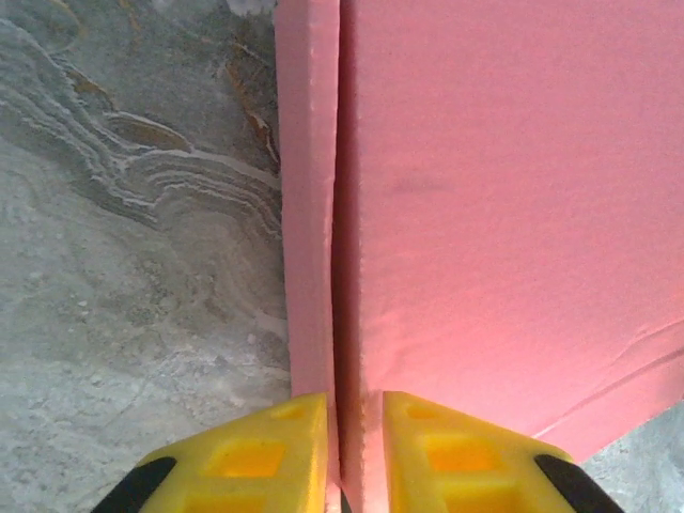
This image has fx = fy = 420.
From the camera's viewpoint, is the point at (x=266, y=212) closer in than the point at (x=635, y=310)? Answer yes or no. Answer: yes
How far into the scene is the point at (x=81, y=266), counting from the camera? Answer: 9.0 cm
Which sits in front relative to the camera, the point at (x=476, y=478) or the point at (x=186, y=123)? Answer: the point at (x=476, y=478)
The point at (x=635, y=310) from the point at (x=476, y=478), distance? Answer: 19.8 cm
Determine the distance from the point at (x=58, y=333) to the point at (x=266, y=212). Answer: 5.4 cm
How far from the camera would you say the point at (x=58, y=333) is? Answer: 9.2 cm
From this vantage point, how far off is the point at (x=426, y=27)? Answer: 11.0 cm
